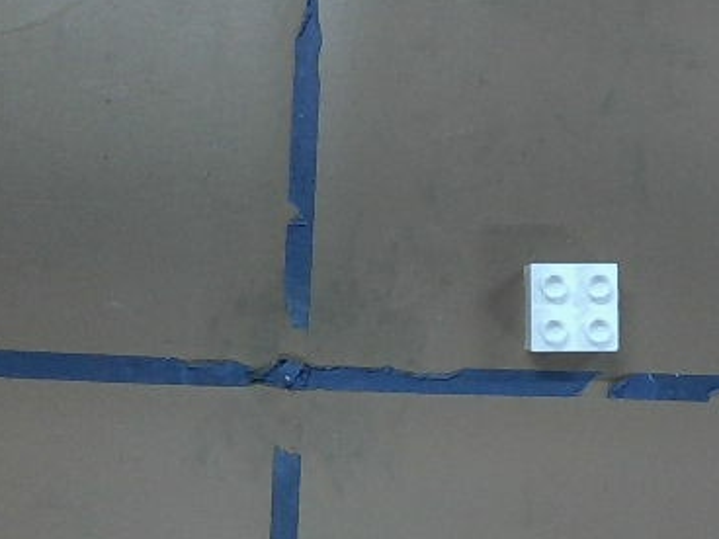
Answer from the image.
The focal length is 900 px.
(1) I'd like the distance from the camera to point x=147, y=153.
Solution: approximately 349 mm
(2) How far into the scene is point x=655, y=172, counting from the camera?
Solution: approximately 336 mm
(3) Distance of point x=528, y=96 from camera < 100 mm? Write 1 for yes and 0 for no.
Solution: 0
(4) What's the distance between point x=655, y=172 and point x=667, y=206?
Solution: approximately 14 mm
